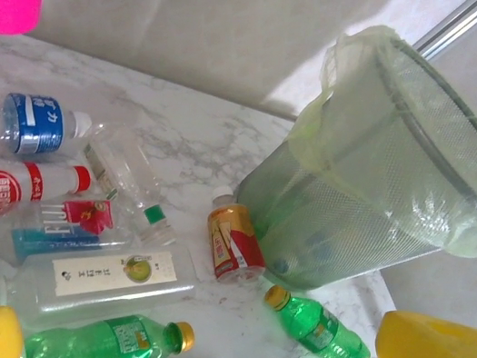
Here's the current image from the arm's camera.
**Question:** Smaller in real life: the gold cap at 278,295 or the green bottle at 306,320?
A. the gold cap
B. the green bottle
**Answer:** A.

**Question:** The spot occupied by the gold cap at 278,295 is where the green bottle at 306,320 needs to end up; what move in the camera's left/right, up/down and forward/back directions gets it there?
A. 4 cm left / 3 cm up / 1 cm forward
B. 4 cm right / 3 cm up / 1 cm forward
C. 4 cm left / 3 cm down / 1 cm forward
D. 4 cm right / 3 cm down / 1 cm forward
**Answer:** A.

